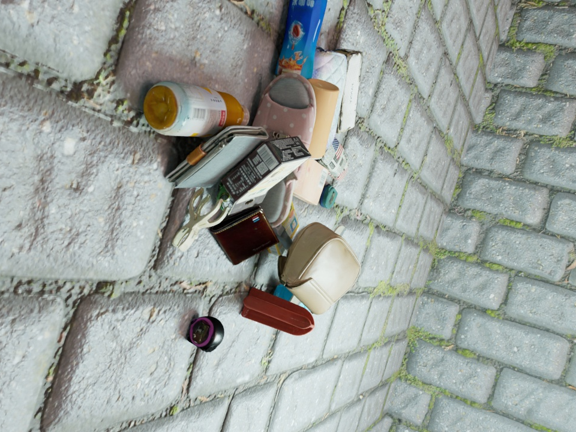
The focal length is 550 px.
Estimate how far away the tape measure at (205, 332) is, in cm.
94.2
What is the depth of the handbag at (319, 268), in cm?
107.9
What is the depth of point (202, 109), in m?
0.727
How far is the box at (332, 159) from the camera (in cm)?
125.2
